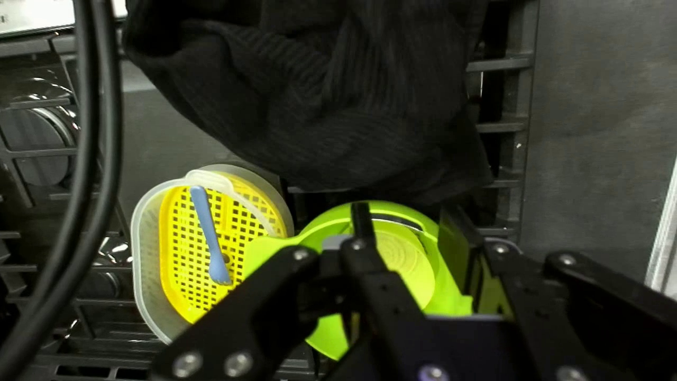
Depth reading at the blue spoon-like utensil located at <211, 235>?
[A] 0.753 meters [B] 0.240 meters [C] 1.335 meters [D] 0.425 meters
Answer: [D]
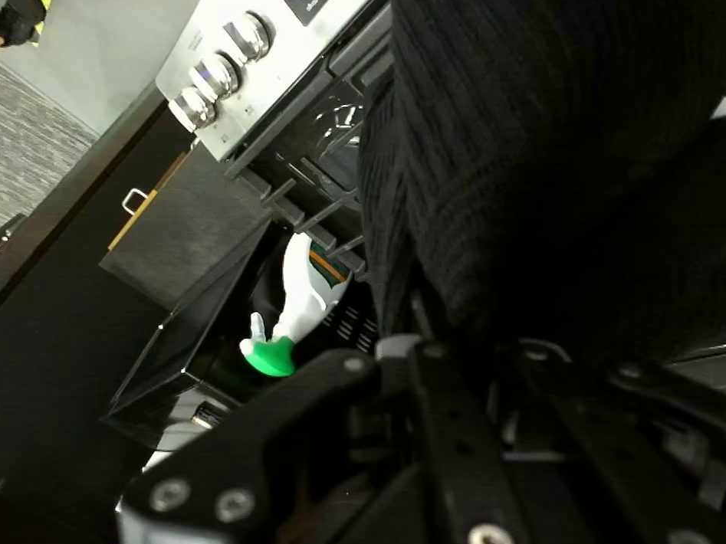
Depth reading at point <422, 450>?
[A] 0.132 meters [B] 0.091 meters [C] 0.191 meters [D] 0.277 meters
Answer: [B]
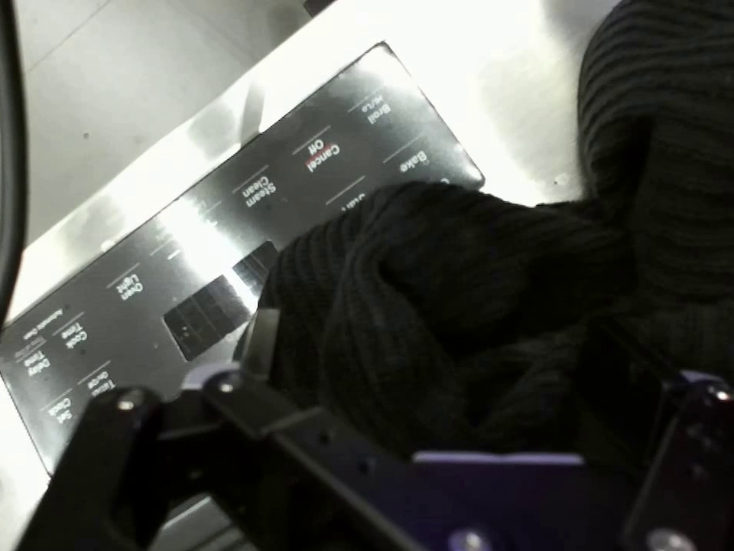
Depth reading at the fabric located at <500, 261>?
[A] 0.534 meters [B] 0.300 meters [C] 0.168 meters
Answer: [C]
